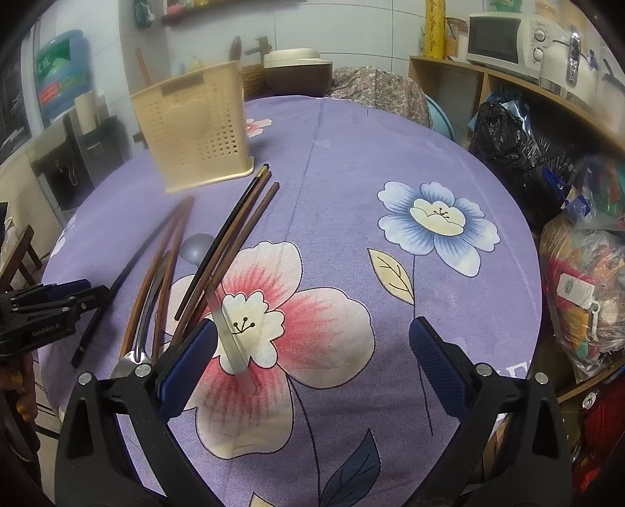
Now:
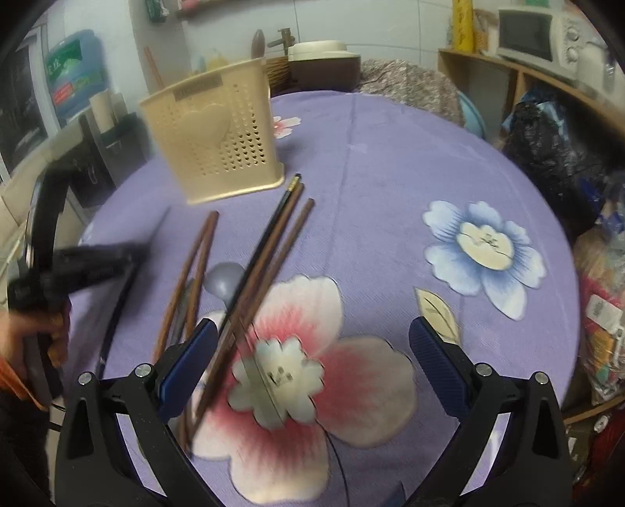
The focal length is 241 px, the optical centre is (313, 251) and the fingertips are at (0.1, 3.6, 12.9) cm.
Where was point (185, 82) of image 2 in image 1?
[171, 80]
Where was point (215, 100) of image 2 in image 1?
[196, 96]
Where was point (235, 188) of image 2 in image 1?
[210, 176]
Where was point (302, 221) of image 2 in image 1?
[268, 200]
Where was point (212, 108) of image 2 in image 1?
[194, 103]
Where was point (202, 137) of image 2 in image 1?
[184, 130]
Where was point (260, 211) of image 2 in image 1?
[231, 195]
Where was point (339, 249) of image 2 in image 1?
[300, 221]
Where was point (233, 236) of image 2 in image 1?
[207, 215]
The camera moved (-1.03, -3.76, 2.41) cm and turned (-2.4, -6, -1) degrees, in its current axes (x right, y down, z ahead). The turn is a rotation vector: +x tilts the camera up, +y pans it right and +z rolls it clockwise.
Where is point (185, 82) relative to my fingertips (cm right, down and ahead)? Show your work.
Match in image 1: (171, 80)
Lens distortion: too large to triangulate
Estimated depth ≈ 16.5 cm
Right of the camera ≈ -12.4 cm
Down from the camera ≈ -16.4 cm
From the fingertips = (right, down, depth) - fingertips = (-12.4, -16.4, 16.5) - (0.1, 3.6, 12.9) = (-12.5, -20.0, 3.6) cm
Between the fingers? no
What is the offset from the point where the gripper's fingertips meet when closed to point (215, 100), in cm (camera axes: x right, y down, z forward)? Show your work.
Match in image 1: (196, 96)
Lens distortion: too large to triangulate
Estimated depth ≈ 18.8 cm
Right of the camera ≈ -9.6 cm
Down from the camera ≈ -14.8 cm
From the fingertips = (right, down, depth) - fingertips = (-9.6, -14.8, 18.8) - (0.1, 3.6, 12.9) = (-9.7, -18.4, 5.9) cm
Between the fingers? no
